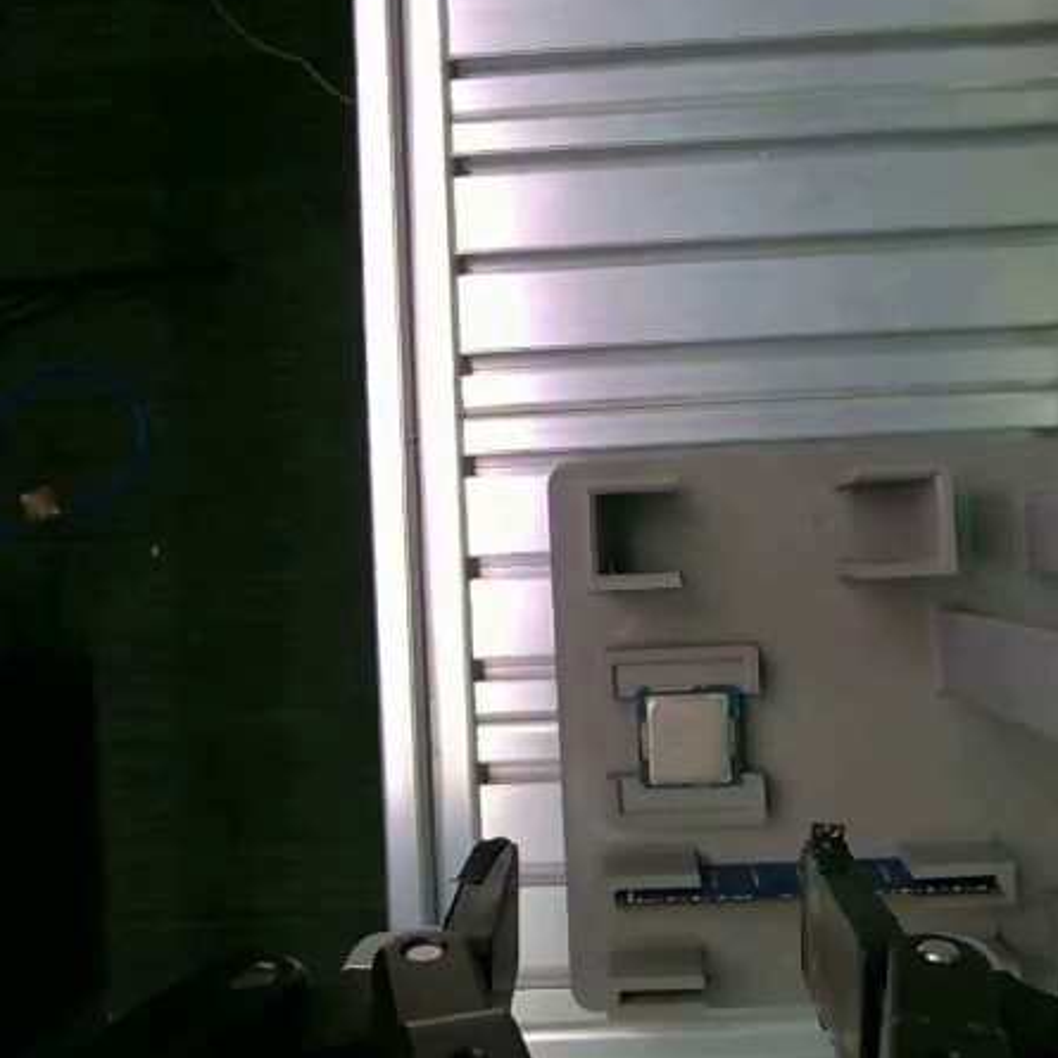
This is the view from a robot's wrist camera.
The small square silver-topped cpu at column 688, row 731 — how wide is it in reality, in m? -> ~0.035 m
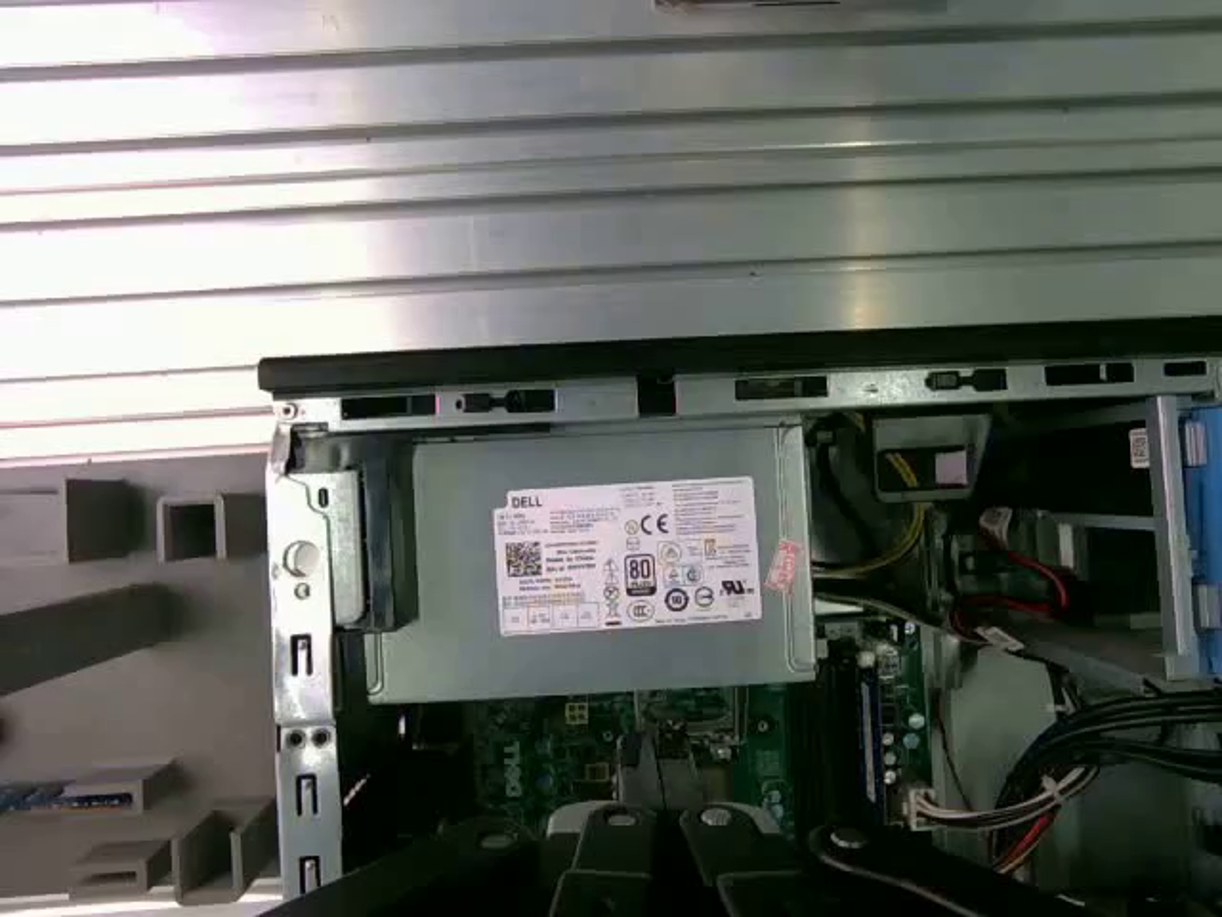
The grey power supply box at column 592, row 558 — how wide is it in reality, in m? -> ~0.076 m
